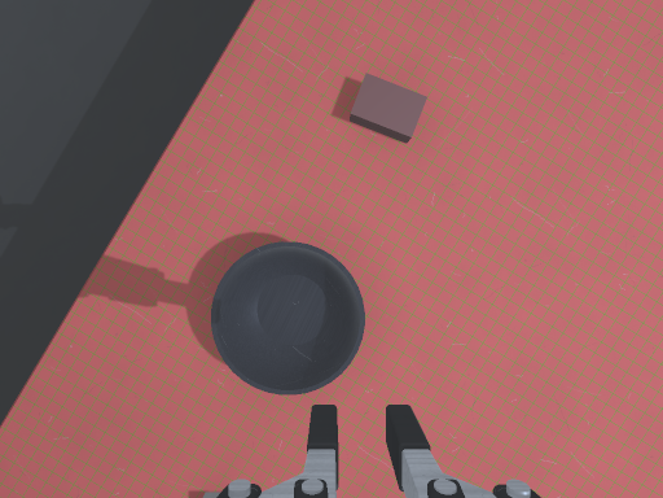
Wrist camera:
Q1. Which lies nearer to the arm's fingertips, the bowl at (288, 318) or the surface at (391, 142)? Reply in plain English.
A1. My pick is the bowl at (288, 318).

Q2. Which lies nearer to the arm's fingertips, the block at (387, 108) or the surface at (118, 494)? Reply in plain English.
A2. My pick is the block at (387, 108).

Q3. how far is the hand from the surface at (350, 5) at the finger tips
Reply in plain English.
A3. roughly 259 mm

